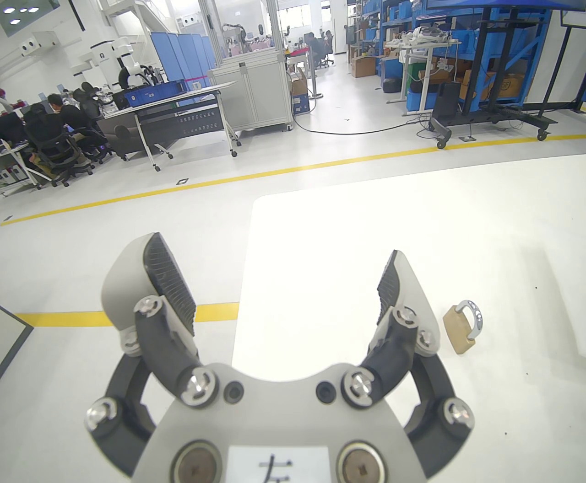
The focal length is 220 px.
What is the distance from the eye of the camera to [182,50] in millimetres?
5336

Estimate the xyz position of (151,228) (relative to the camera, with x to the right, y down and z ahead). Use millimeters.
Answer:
(-1138, -119, 1841)

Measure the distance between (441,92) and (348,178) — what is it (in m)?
1.209

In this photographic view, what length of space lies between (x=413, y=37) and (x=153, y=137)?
325.9 cm

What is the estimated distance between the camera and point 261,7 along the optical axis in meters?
2.391

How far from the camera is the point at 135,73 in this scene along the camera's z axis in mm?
2859

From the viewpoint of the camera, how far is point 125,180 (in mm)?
2749

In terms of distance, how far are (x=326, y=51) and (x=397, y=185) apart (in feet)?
25.313

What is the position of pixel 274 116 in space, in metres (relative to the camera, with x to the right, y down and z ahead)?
(-0.145, -1.699, 2.941)

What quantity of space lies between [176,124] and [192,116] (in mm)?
235

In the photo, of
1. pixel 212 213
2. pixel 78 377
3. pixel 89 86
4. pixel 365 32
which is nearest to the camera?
pixel 78 377

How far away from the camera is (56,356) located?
1.101 metres

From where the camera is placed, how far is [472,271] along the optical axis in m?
0.304

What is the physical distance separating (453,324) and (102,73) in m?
4.610

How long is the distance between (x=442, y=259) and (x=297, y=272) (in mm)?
224

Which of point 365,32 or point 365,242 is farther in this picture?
point 365,32

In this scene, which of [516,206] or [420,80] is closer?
[516,206]

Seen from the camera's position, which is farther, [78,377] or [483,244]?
[78,377]

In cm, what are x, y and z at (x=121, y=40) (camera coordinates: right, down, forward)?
(-219.0, -268.8, 265.7)

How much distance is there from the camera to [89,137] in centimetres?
361.3

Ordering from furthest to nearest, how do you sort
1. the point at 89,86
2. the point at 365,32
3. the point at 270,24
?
the point at 365,32 > the point at 89,86 > the point at 270,24

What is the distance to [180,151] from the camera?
3.143 metres

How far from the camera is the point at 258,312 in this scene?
1.051 feet
